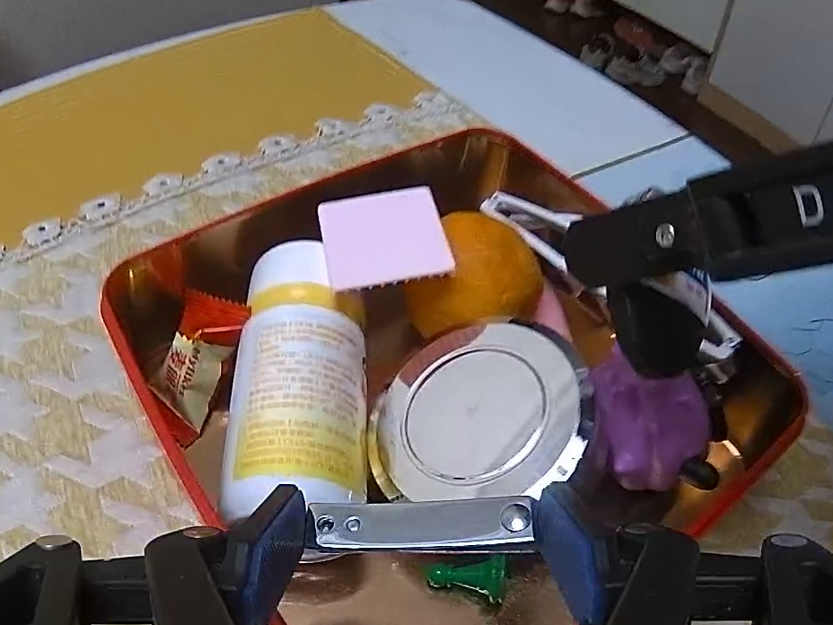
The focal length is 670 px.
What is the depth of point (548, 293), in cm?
27.0
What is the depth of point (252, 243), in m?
0.25
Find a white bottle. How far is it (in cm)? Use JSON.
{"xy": [299, 387], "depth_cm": 20.2}
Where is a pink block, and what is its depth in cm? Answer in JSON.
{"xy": [384, 239], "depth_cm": 23.0}
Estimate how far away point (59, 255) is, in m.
0.30
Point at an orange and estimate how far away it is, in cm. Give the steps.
Position in the image: (483, 279)
Opposite edges: (406, 284), (534, 255)
Apparent size = sqrt((534 - 406)^2 + (284 - 255)^2) = 131 px
Real size ≈ 4.9 cm
Distance from the camera = focal length * real size / apparent size = 670 * 4.9 / 131 = 25.1 cm
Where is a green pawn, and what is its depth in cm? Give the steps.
Position in the image: (465, 580)
Opposite edges: (434, 563), (507, 583)
Apparent size = sqrt((507 - 434)^2 + (583 - 563)^2) = 76 px
Real size ≈ 2.4 cm
Distance from the camera = focal length * real size / apparent size = 670 * 2.4 / 76 = 21.2 cm
